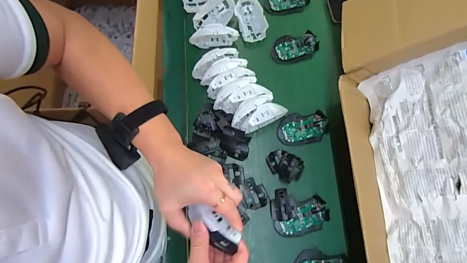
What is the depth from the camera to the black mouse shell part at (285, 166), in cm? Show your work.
Opposite edges: (267, 156), (301, 176)
Physical size parallel to the image plane ≈ 8.6 cm
Size in the image = √((301 − 267)² + (176 − 156)²) = 39 px
Focal length ≈ 270 px
Distance = focal length × physical size ÷ size in the image = 270 × 8.6 ÷ 39 = 59.5 cm
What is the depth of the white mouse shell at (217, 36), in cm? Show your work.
Opposite edges: (188, 39), (238, 32)
Physical size parallel to the image plane ≈ 11.9 cm
Size in the image = √((238 − 188)² + (39 − 32)²) = 50 px
Distance = focal length × physical size ÷ size in the image = 270 × 11.9 ÷ 50 = 64.3 cm
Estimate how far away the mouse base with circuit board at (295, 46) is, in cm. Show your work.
Opposite edges: (271, 53), (319, 42)
Physical size parallel to the image plane ≈ 12.1 cm
Size in the image = √((319 − 271)² + (53 − 42)²) = 49 px
Distance = focal length × physical size ÷ size in the image = 270 × 12.1 ÷ 49 = 66.7 cm
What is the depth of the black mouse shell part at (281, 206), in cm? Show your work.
Opposite edges: (282, 188), (282, 221)
Physical size parallel to the image plane ≈ 6.9 cm
Size in the image = 221 − 188 = 33 px
Distance = focal length × physical size ÷ size in the image = 270 × 6.9 ÷ 33 = 56.5 cm
